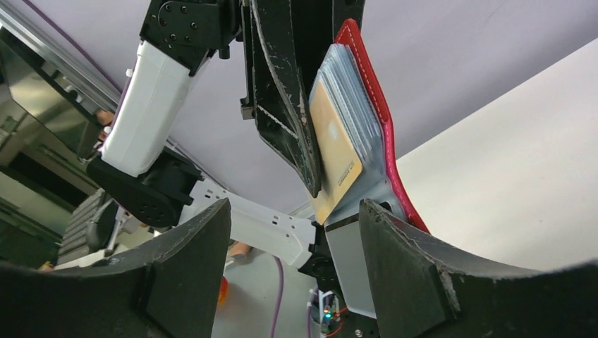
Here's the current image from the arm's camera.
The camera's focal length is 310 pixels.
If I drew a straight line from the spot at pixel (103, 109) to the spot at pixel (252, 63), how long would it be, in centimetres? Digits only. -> 60.1
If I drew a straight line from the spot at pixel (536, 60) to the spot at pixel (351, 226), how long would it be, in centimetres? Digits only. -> 67.9
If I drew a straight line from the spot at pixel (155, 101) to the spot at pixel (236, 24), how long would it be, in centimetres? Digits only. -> 12.1
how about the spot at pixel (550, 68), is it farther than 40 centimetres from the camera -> Yes
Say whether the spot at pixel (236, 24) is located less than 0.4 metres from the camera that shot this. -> Yes
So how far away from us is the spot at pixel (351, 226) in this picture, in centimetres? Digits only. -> 18.0
